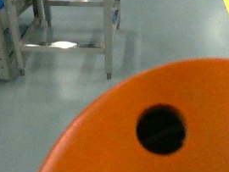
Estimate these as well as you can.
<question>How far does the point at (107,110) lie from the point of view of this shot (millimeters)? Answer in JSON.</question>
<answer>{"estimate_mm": 77}</answer>
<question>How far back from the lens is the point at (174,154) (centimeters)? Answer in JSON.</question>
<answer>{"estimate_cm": 7.2}</answer>
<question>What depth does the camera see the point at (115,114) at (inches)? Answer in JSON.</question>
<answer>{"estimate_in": 3.0}</answer>
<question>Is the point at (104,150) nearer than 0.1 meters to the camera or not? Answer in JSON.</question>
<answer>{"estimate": true}</answer>
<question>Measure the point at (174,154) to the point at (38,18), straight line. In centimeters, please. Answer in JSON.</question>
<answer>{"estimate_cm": 230.8}</answer>
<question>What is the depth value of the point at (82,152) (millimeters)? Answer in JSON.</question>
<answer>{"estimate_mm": 72}</answer>
